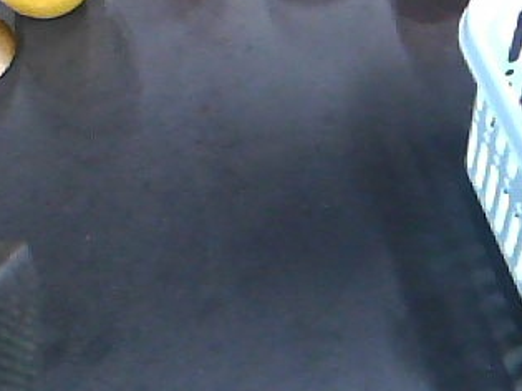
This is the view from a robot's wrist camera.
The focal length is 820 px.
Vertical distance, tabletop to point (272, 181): 0.0 centimetres.
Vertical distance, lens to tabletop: 46.2 centimetres.
